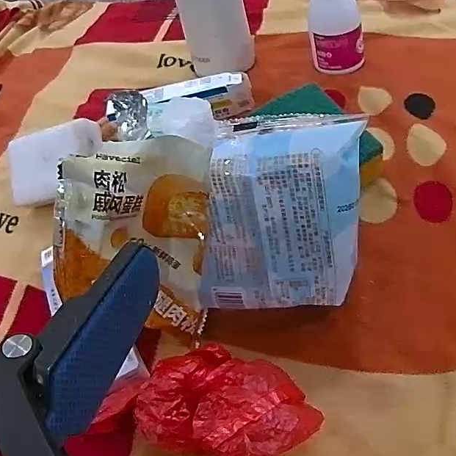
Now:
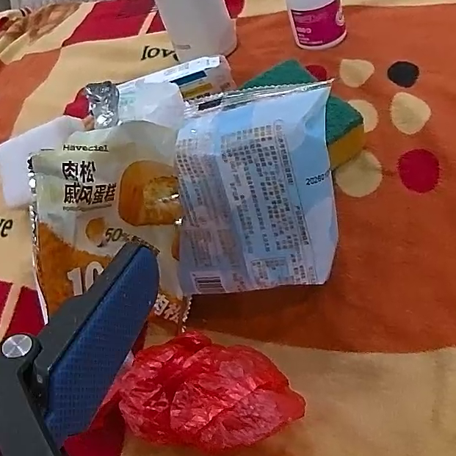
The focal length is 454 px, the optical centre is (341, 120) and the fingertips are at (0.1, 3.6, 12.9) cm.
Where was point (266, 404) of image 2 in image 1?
[289, 418]
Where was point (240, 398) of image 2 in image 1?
[265, 412]
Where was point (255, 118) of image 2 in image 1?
[293, 145]
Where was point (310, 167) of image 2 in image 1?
[342, 196]
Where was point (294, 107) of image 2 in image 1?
[332, 138]
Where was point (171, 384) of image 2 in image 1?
[193, 396]
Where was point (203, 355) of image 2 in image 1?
[226, 369]
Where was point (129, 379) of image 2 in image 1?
[149, 388]
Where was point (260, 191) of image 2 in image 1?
[291, 214]
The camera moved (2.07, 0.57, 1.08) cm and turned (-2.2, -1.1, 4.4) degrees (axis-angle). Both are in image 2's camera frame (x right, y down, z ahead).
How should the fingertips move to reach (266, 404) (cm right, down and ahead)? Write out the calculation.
Same point in image 1: (289, 418)
Lens distortion: too large to triangulate
Depth ≈ 15.5 cm
Right of the camera ≈ -3.0 cm
Down from the camera ≈ 11.4 cm
From the fingertips = (right, down, depth) − fingertips = (-3.0, 11.4, 15.5) − (0.1, 3.6, 12.9) = (-3.1, 7.8, 2.6) cm
If I closed now, would that point be between the fingertips? no
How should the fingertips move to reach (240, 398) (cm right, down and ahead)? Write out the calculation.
Same point in image 1: (265, 412)
Lens distortion: too large to triangulate
Depth ≈ 15.3 cm
Right of the camera ≈ -4.0 cm
Down from the camera ≈ 11.0 cm
From the fingertips = (right, down, depth) − fingertips = (-4.0, 11.0, 15.3) − (0.1, 3.6, 12.9) = (-4.1, 7.4, 2.4) cm
If I closed now, would that point be between the fingertips? no
